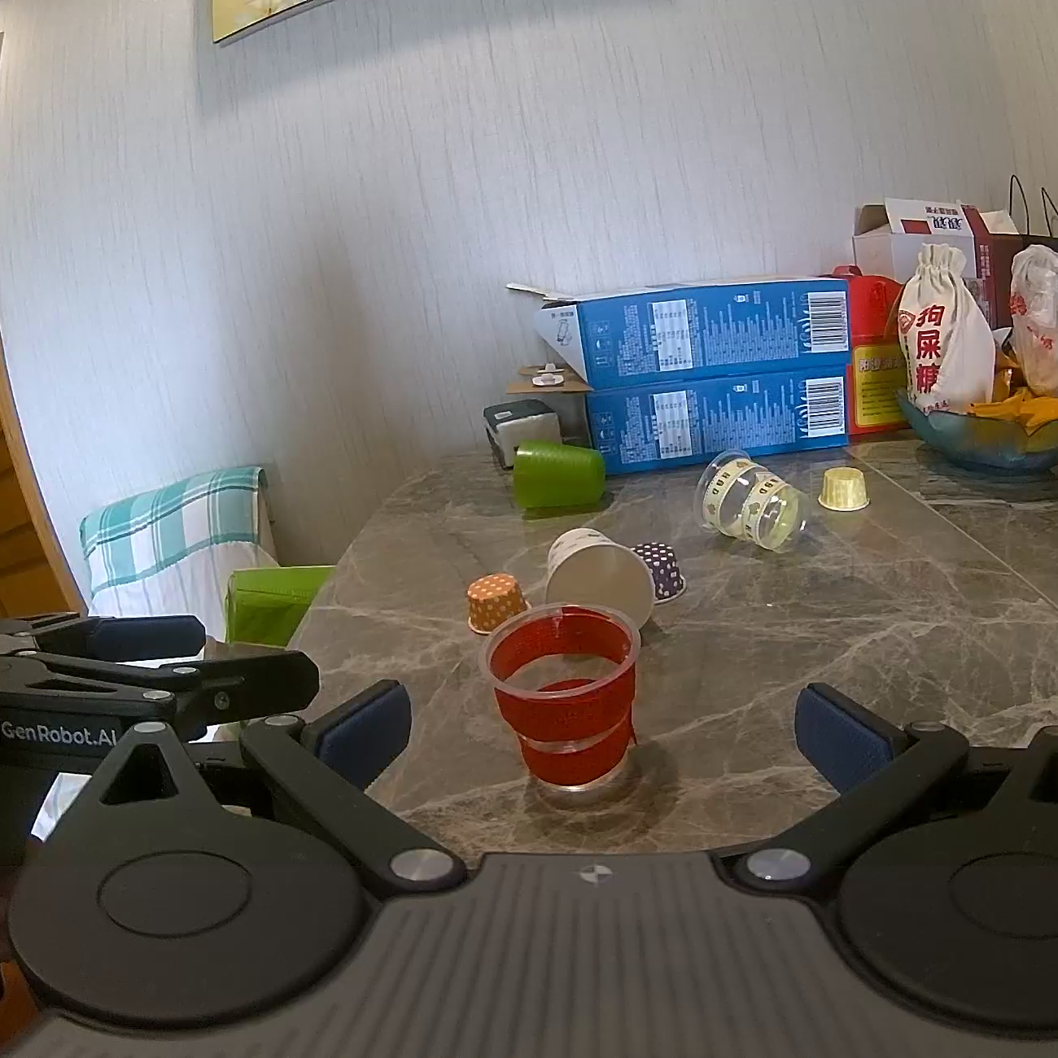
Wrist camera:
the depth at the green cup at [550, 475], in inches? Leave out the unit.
23.8
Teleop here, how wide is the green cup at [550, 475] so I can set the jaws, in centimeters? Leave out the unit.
6.4
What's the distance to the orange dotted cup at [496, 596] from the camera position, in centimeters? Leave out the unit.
42.5
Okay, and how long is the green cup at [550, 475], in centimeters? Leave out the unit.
9.2
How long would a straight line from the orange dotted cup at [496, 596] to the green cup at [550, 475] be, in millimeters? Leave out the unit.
210
